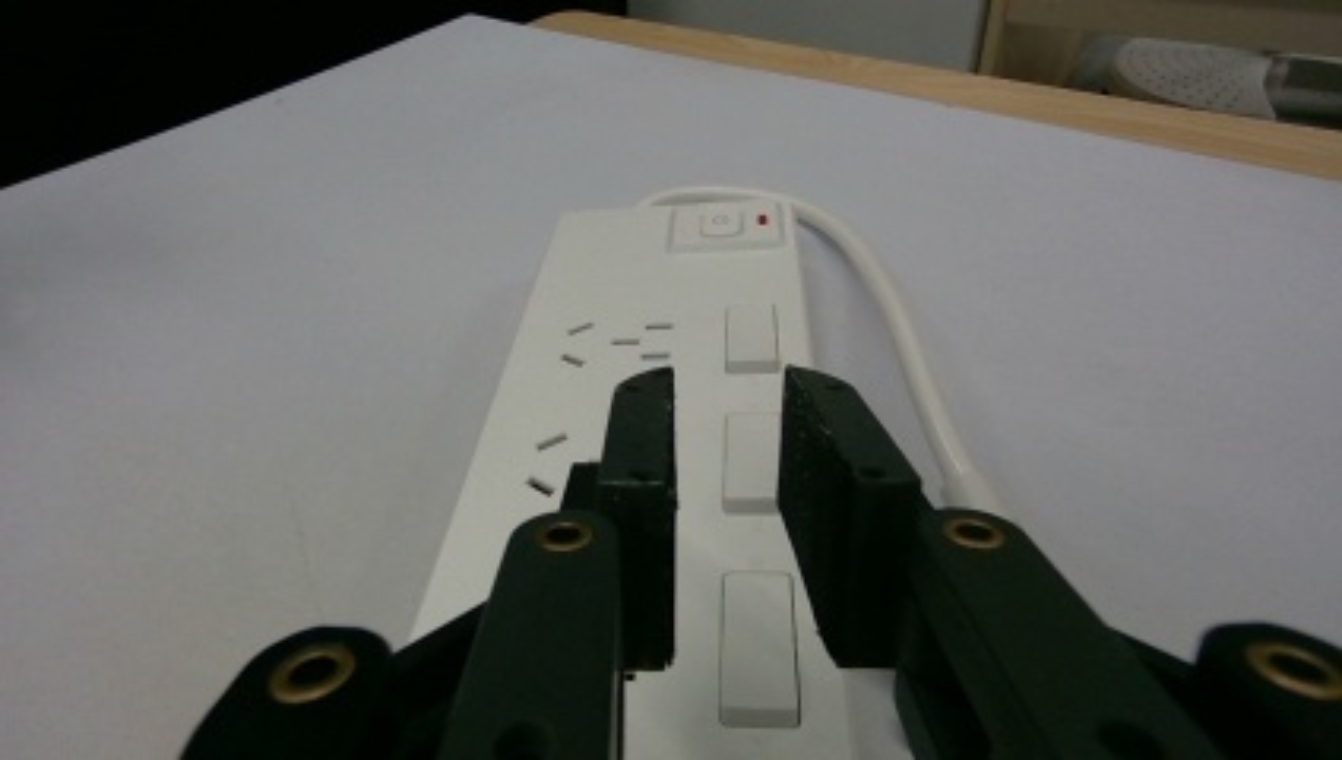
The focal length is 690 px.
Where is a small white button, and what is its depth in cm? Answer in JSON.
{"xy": [751, 425], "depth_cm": 16.7}
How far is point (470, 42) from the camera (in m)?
0.504
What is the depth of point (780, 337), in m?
0.190
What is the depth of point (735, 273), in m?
0.214
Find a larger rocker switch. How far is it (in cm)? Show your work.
Position in the image: (758, 676)
Edge pixels: (723, 650), (796, 650)
Apparent span = 796 - 723 = 73 px
Physical span: about 1.3 cm
Depth = focal length * physical span / apparent span = 690 * 1.3 / 73 = 12.3 cm
